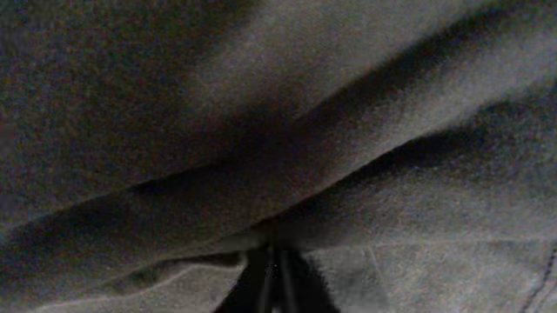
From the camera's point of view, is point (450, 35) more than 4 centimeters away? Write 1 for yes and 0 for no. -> 1
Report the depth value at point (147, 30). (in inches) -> 3.4 inches
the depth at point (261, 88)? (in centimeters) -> 9.2 centimeters
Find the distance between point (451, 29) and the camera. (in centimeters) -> 8.5 centimeters
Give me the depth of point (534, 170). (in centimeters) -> 8.9 centimeters
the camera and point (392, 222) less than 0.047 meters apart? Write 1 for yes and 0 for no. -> 0
